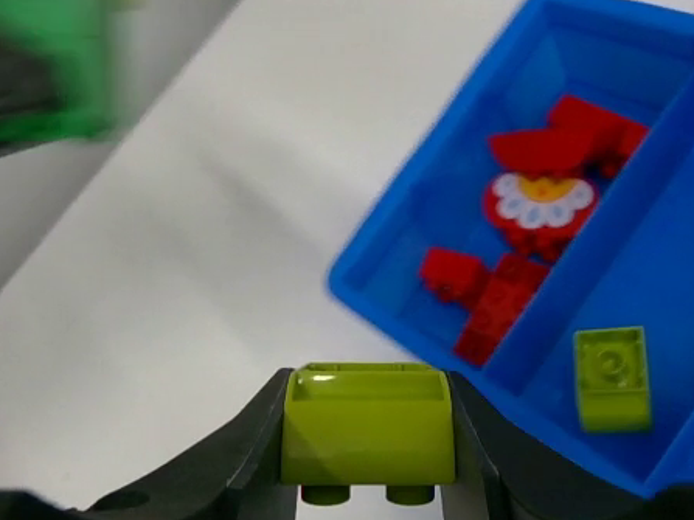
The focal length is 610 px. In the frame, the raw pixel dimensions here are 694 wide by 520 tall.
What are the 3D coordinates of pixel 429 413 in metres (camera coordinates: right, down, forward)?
(0.016, 0.029, 0.113)

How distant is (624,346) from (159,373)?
0.328m

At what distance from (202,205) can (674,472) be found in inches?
15.49

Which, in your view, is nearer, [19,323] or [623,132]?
[623,132]

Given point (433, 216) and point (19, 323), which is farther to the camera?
point (19, 323)

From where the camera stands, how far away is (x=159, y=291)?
49.7 centimetres

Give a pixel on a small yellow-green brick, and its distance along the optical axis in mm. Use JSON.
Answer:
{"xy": [368, 427], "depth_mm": 113}

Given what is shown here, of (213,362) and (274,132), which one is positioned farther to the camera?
(274,132)

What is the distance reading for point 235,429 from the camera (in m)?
0.105

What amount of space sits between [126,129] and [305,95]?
27.1cm

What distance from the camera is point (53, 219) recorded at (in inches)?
28.00

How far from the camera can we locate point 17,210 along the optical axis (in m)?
0.684

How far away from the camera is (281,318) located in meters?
0.424

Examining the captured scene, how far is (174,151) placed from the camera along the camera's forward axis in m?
0.562

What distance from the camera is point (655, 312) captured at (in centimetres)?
30.0

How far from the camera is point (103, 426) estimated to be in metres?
0.466

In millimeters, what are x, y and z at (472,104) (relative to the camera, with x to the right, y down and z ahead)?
(65, -80, 317)

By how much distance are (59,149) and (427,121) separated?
43.6 cm
